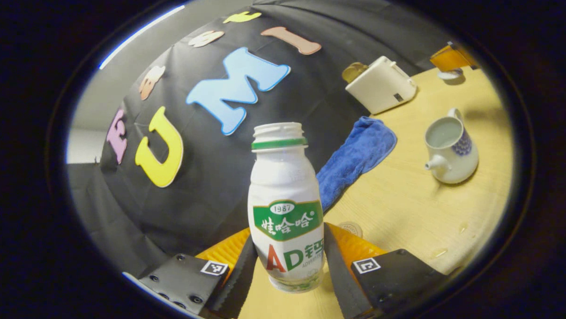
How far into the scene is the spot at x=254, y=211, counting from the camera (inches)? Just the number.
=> 3.7
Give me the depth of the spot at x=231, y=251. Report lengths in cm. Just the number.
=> 8.5
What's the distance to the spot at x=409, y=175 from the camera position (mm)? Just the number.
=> 191
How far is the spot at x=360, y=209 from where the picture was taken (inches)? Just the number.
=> 9.5
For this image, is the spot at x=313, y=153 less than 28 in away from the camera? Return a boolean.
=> True
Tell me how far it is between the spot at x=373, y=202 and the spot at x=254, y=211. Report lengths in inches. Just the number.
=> 9.3
